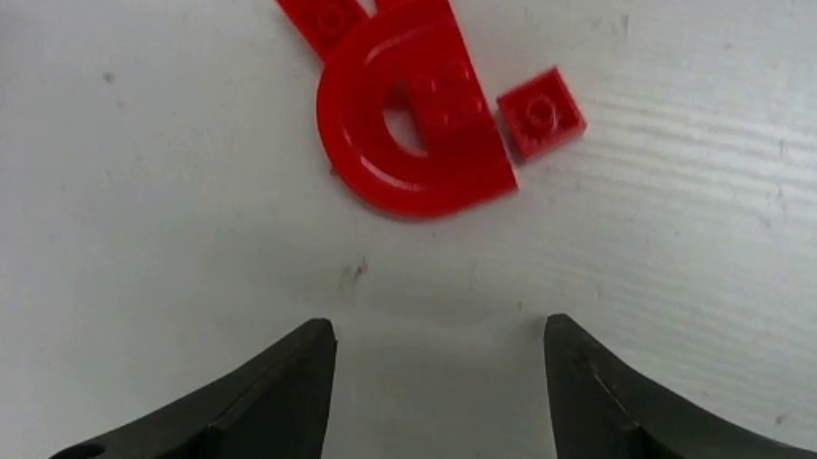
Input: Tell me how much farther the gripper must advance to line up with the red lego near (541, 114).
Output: About 4 cm along the axis.
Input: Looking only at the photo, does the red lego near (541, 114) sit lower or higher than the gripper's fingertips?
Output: The red lego near (541, 114) is higher in the photo.
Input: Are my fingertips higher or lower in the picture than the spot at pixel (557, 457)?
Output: The fingertips are higher in the picture.
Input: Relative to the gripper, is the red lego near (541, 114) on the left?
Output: No.
